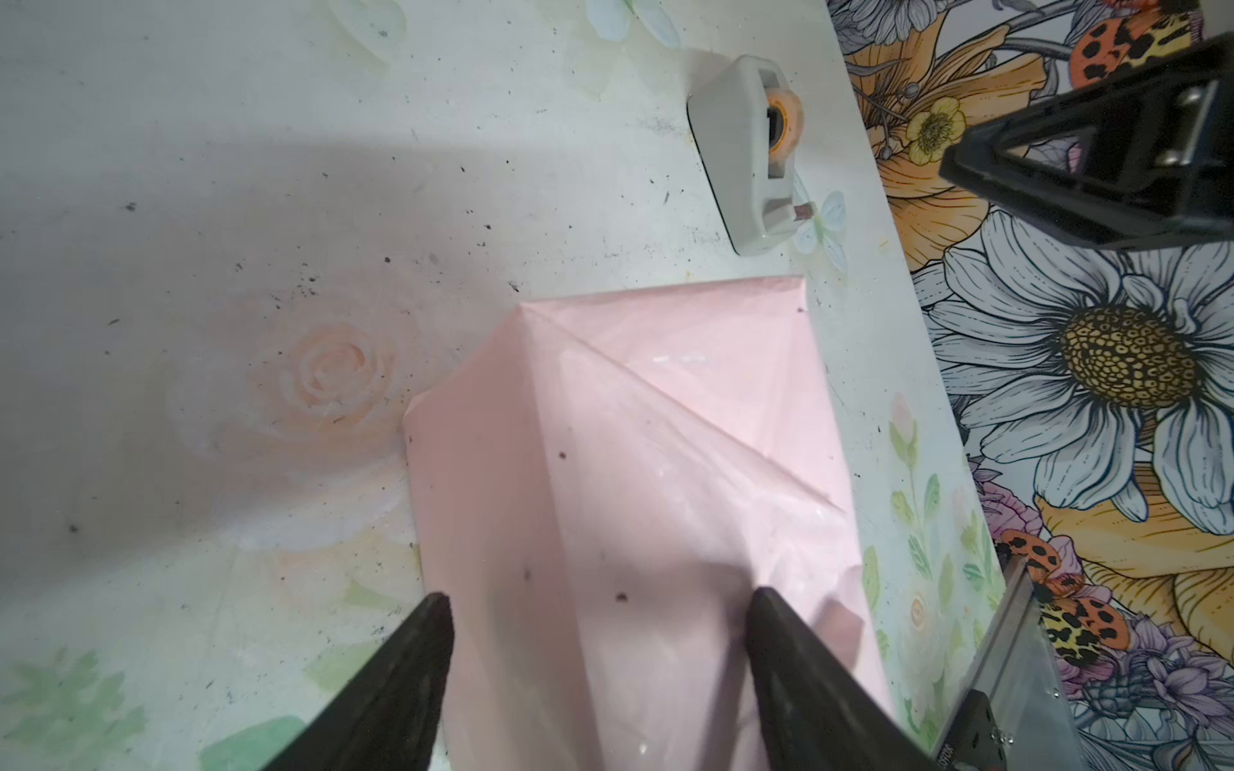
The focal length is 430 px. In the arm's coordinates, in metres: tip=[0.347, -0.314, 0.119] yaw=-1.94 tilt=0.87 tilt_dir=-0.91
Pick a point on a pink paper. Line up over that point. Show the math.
Pink paper: at (627, 467)
Going straight down, the gripper lands at: (598, 622)
Gap right in the image ≈ -0.006 m, ignoring height (the point only appears right of the landing spot because of the viewpoint)
Gap up in the image ≈ 0.030 m
Image right, in the arm's axes = (cos(yaw), sin(yaw)) = (cos(-1.94), sin(-1.94)) = (-0.361, -0.933)
Image up, in the arm's axes = (-sin(yaw), cos(yaw)) = (0.933, -0.361)
Move = gap right * image right + gap up * image up = -0.006 * (-0.361, -0.933) + 0.030 * (0.933, -0.361) = (0.030, -0.005) m
New position = tip + move = (0.347, -0.314) + (0.030, -0.005) = (0.377, -0.319) m
Distance to move = sqrt(0.030^2 + (-0.005)^2) = 0.030 m
Lined up before moving (within 0.02 m)? 0.030 >= 0.02, so no
